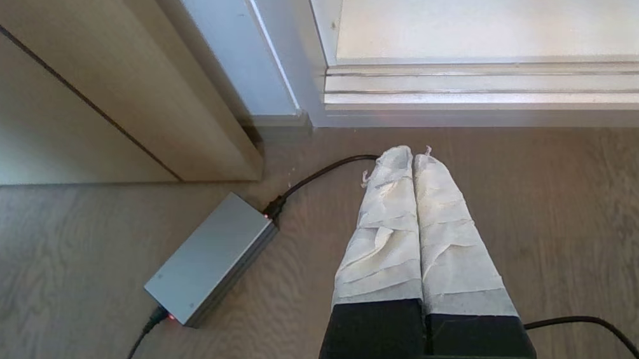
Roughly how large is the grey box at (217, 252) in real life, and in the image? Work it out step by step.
Actual size ≈ 20.6 cm
Endpoints: (166, 309), (256, 210)
Apparent size = √((256 − 166)² + (309 − 210)²) = 134 px
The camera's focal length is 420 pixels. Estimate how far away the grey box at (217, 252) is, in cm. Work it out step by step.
Distance = focal length × actual size / apparent size = 420 × 20.6 / 134 = 64.6 cm
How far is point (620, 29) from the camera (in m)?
0.797
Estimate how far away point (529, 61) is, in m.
0.786
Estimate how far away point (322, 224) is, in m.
0.746
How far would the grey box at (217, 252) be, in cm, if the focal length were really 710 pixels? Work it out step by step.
Distance = focal length × actual size / apparent size = 710 × 20.6 / 134 = 109.1 cm
